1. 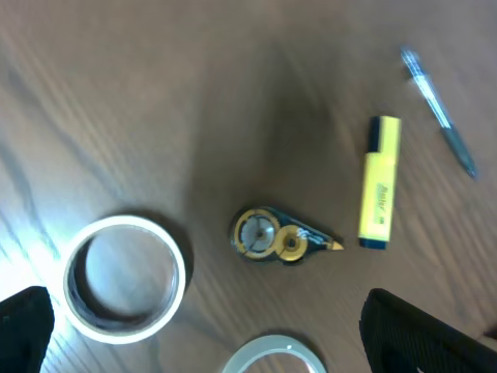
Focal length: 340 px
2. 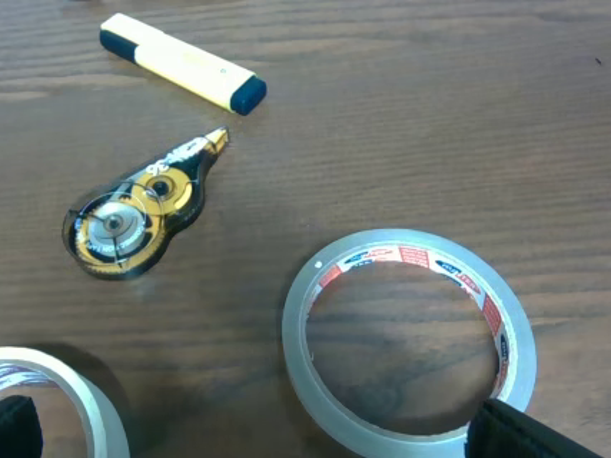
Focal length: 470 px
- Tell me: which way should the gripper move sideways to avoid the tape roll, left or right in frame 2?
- left
